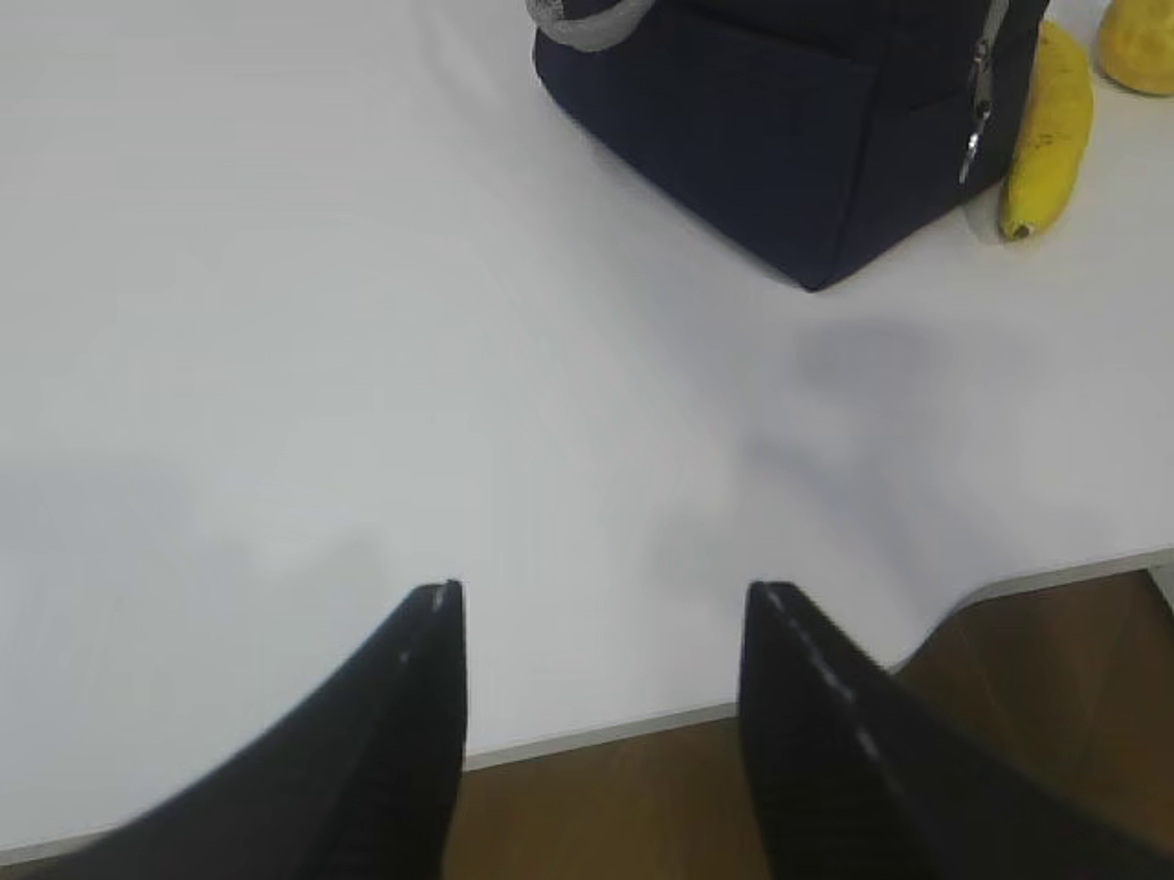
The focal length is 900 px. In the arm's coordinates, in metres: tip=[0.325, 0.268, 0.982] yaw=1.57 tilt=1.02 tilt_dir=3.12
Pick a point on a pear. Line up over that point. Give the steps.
Pear: at (1141, 46)
Spot straight below the gripper: below the image
Gap right in the image ≈ 0.247 m
Gap up in the image ≈ 0.336 m
Image right, in the arm's axes = (cos(yaw), sin(yaw)) = (cos(1.57), sin(1.57)) = (0.001, 1.000)
Image up, in the arm's axes = (-sin(yaw), cos(yaw)) = (-1.000, 0.001)
Move = gap right × image right + gap up × image up = 0.247 × (0.001, 1.000) + 0.336 × (-1.000, 0.001) = (-0.336, 0.247) m
New position = tip + move = (0.325, 0.268) + (-0.336, 0.247) = (-0.011, 0.515) m
Distance to move = √((-0.336)² + 0.247²) = 0.417 m
Lined up to begin with (within 0.02 m)? 0.417 ≥ 0.02, so no
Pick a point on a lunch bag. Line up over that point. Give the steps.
Lunch bag: at (791, 127)
Spot straight below the gripper: below the image
Gap right in the image ≈ 0.067 m
Gap up in the image ≈ 0.220 m
Image right, in the arm's axes = (cos(yaw), sin(yaw)) = (cos(1.57), sin(1.57)) = (0.001, 1.000)
Image up, in the arm's axes = (-sin(yaw), cos(yaw)) = (-1.000, 0.001)
Move = gap right × image right + gap up × image up = 0.067 × (0.001, 1.000) + 0.220 × (-1.000, 0.001) = (-0.220, 0.067) m
New position = tip + move = (0.325, 0.268) + (-0.220, 0.067) = (0.105, 0.335) m
Distance to move = √((-0.220)² + 0.067²) = 0.230 m
Lined up to begin with (within 0.02 m)? 0.230 ≥ 0.02, so no
